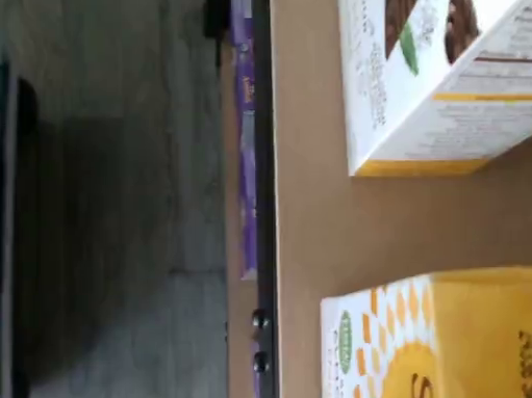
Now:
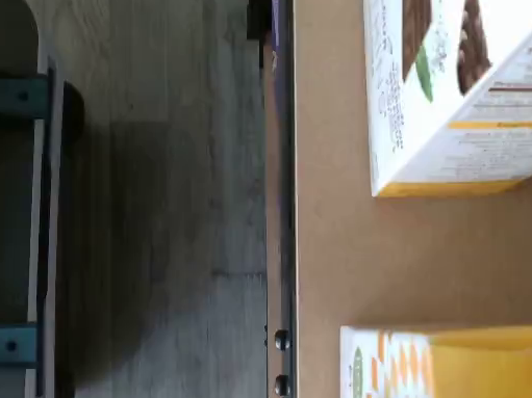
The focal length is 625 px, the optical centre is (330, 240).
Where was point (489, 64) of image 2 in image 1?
[478, 33]
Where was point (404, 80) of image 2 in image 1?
[387, 58]
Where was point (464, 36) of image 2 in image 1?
[453, 9]
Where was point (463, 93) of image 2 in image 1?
[451, 62]
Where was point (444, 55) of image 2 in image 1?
[430, 30]
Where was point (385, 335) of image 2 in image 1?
[379, 288]
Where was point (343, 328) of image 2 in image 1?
[323, 301]
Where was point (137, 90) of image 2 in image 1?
[91, 86]
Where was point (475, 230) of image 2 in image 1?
[445, 208]
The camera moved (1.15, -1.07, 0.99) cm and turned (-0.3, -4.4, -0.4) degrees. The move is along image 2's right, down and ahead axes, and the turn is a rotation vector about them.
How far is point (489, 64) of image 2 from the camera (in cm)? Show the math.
Match in image 1: (478, 33)
Lens distortion: small
Without the rotation = (478, 33) rotated by (0.3, 4.4, 0.4) degrees = (532, 26)
Parallax in x = 532 − 489 = 43 px
Pixels from centre = 532 − 330 = 202 px
Depth = (focal length × move right − pixels from centre × move ahead) ÷ parallax = (625 × 1.15 − 202 × 0.99) ÷ 43 = (718.75 − 199.98) ÷ 43 = 518.77 ÷ 43 = 12.1 cm
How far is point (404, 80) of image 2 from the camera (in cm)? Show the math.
Match in image 1: (387, 58)
Lens distortion: small
Without the rotation = (387, 58) rotated by (0.3, 4.4, 0.4) degrees = (437, 53)
Parallax in x = 437 − 404 = 33 px
Pixels from centre = 437 − 330 = 107 px
Depth = (focal length × move right − pixels from centre × move ahead) ÷ parallax = (625 × 1.15 − 107 × 0.99) ÷ 33 = (718.75 − 105.93) ÷ 33 = 612.82 ÷ 33 = 18.6 cm
